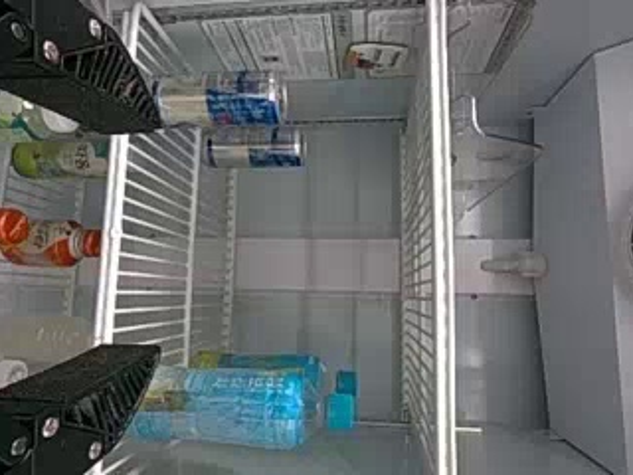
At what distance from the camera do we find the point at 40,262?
58.0 cm

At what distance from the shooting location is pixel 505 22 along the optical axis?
0.439 meters

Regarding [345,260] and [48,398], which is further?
[345,260]

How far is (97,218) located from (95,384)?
0.700 meters

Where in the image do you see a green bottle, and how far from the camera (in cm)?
(56, 157), 58.4 cm

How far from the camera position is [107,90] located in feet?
0.445

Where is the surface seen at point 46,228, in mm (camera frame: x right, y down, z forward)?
(-362, -12, 568)

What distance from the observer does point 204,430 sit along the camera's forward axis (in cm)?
36.7

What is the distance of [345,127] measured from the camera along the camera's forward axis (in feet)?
2.325

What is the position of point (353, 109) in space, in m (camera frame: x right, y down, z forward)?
(0.055, -0.193, 0.648)

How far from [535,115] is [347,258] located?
35.7 centimetres

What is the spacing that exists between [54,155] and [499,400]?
72.8 cm

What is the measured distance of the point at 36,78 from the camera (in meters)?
0.119

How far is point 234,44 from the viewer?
0.490 meters

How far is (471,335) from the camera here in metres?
0.655

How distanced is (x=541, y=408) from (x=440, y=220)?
44.9 centimetres

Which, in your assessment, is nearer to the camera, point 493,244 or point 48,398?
point 48,398

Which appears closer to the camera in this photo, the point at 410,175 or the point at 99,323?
the point at 99,323
